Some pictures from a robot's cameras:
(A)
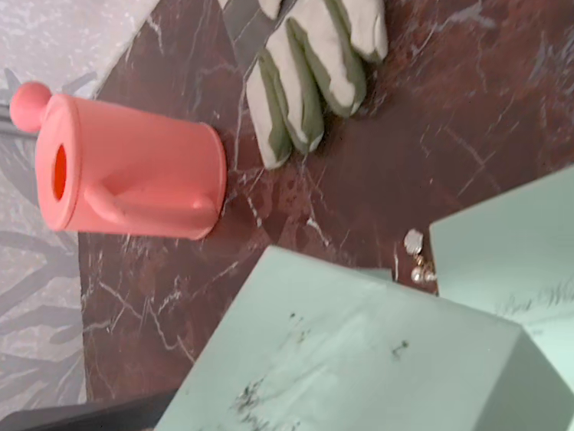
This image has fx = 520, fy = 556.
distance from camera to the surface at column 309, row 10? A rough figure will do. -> Approx. 351 millimeters.
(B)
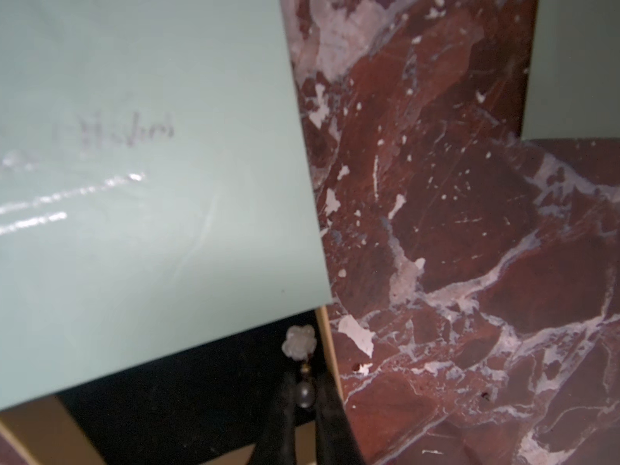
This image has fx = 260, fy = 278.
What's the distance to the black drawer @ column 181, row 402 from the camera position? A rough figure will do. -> Approx. 86 millimeters.
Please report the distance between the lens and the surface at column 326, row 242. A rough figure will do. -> Approx. 106 millimeters.
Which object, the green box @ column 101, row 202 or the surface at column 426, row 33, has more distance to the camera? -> The surface at column 426, row 33.
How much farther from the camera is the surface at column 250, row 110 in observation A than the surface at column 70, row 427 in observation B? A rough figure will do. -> 345 millimeters.
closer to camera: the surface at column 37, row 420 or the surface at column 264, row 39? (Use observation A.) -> The surface at column 37, row 420.
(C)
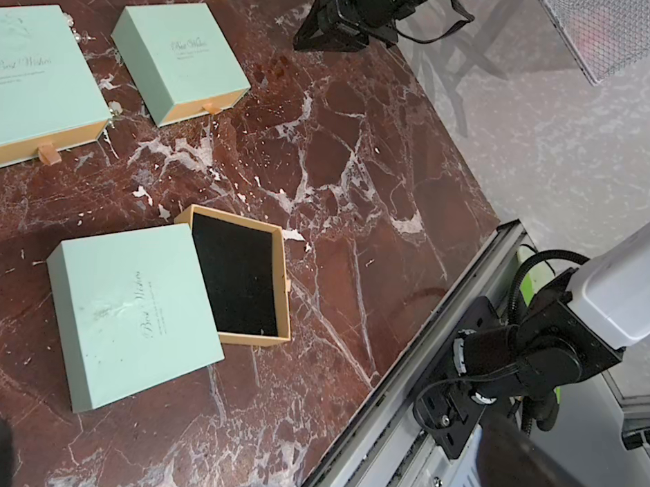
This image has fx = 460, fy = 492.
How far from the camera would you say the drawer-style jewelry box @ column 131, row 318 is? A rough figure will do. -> Approx. 279 millimeters.
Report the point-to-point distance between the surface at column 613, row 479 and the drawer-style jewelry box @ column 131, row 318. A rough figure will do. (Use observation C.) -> Approx. 683 millimeters.
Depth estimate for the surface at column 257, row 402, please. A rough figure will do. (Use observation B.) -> Approx. 93 millimeters.
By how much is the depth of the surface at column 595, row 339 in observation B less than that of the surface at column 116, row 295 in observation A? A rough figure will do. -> 472 millimeters.
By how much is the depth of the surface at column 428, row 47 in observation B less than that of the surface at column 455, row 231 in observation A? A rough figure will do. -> 124 millimeters.
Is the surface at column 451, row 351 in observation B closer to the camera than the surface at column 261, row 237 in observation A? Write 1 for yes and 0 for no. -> 1
